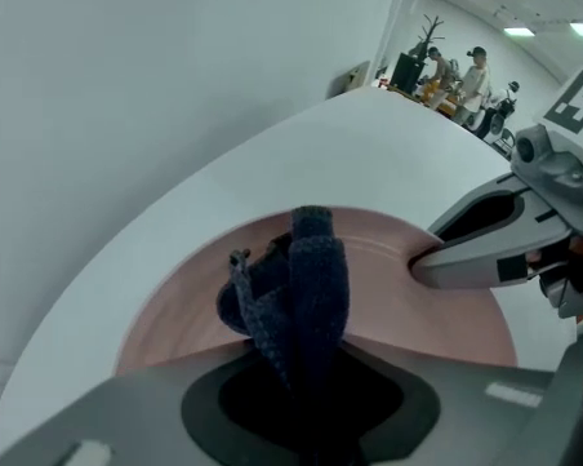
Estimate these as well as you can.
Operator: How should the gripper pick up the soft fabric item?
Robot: Pinch a fold and lift gently
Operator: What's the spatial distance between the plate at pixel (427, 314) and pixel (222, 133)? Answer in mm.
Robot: Approximately 386 mm.
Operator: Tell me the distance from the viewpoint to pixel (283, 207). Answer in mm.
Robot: The depth is 175 mm.
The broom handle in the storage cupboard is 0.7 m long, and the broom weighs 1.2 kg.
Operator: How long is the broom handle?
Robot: 0.7 m
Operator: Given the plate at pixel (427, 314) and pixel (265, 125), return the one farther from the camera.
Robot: My answer is pixel (265, 125).
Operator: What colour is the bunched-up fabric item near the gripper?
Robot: Dark blue
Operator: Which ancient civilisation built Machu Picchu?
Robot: The Inca
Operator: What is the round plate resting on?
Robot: The plate is resting on a table.
